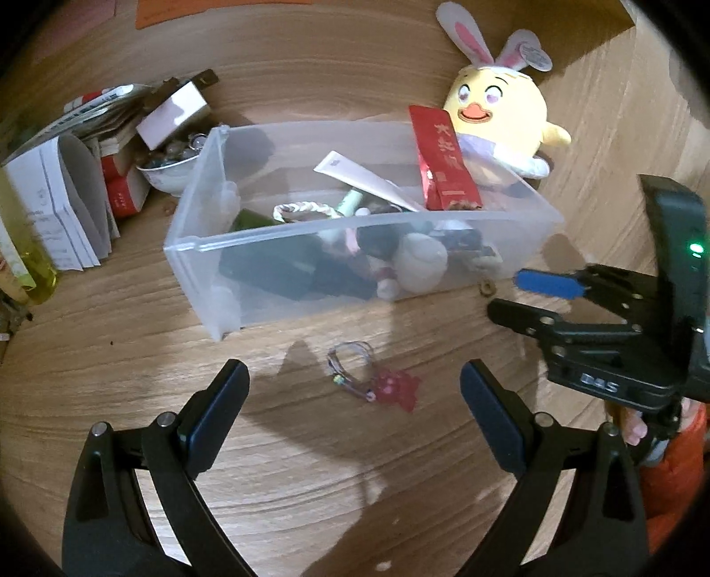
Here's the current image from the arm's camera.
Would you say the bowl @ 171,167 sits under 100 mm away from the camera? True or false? false
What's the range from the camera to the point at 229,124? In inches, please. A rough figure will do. 11 in
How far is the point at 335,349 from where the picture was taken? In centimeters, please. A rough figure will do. 16 cm
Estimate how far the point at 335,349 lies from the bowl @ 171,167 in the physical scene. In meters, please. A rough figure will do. 0.22 m
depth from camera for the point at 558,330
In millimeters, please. 118 mm
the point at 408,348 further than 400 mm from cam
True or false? false
